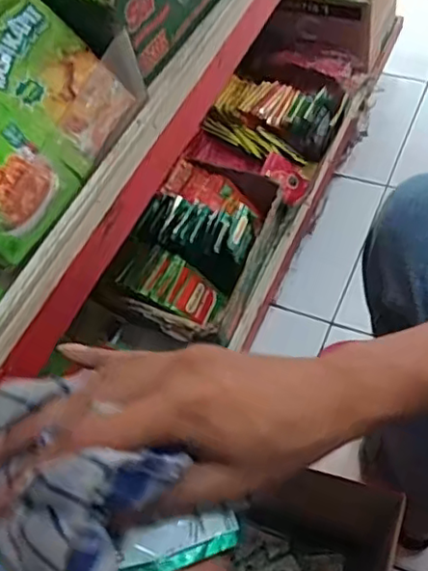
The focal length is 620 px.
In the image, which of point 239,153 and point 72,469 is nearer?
point 72,469

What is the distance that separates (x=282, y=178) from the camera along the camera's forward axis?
0.955 metres

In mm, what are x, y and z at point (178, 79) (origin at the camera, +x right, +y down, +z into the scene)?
(-29, -184, 559)

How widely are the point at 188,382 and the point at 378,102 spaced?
0.999 m

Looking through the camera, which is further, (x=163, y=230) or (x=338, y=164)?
(x=338, y=164)

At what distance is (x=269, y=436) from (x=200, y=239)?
0.581m

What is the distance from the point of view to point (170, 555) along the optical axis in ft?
1.018

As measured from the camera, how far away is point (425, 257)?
0.408 meters

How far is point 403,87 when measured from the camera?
1.172m

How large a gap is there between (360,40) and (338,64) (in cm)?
5.3

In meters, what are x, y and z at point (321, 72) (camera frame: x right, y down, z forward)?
(0.192, -0.377, 1.080)

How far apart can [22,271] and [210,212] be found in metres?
0.472

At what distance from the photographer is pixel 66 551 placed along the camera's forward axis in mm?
251

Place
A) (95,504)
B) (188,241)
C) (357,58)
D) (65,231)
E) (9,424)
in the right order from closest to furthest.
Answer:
(95,504)
(9,424)
(65,231)
(188,241)
(357,58)

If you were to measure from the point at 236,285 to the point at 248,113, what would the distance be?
33.6 centimetres

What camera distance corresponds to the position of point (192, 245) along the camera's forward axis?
86.3 centimetres

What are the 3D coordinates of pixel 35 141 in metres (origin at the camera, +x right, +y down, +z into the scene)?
(-0.127, -0.104, 0.468)

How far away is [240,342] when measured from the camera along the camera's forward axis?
877 millimetres

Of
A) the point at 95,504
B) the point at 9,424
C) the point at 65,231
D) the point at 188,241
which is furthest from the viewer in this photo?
the point at 188,241

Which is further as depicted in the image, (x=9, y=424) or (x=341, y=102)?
(x=341, y=102)

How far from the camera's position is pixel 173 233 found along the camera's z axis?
0.868 m

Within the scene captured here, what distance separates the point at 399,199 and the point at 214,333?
16.29 inches

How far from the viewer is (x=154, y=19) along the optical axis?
1.716ft
